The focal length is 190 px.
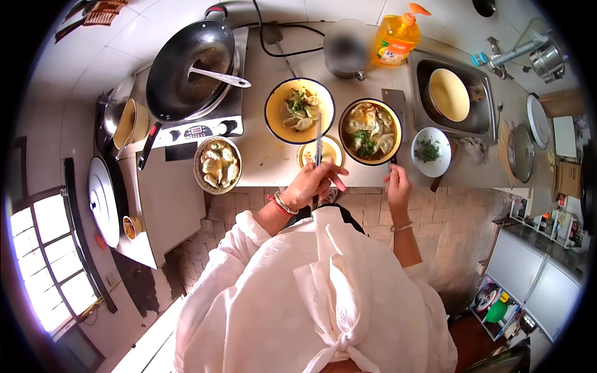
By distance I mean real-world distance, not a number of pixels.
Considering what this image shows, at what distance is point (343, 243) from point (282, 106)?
427mm

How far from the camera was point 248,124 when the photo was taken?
57.6 cm

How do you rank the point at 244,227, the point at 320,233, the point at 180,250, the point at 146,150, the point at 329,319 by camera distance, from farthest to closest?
the point at 180,250 > the point at 146,150 > the point at 244,227 > the point at 320,233 > the point at 329,319

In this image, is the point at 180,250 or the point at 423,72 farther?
the point at 180,250

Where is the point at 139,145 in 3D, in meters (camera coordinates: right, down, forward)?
(-0.749, -0.192, 0.612)

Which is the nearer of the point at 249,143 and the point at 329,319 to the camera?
the point at 329,319

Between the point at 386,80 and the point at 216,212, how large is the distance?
58.22 inches

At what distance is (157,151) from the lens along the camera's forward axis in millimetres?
823

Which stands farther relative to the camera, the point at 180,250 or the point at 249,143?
the point at 180,250

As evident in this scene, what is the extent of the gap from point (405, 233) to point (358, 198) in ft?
2.99

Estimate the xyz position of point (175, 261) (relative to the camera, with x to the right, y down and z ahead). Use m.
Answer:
(-1.259, 0.729, 1.462)

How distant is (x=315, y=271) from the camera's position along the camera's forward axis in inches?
8.70

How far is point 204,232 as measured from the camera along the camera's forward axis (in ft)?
5.05

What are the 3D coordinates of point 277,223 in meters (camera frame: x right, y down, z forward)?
(-0.054, 0.074, 0.384)

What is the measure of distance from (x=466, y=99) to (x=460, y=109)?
0.194 ft

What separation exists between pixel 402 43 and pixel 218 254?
66.5 cm

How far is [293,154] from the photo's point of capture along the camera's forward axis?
578mm

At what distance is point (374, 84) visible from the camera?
0.52 metres

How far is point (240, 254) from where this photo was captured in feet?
1.15

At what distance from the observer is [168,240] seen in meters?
0.84

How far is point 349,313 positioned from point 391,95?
60.5 cm

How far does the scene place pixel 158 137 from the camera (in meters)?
0.62

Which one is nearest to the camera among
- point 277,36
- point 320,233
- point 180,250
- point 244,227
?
point 320,233
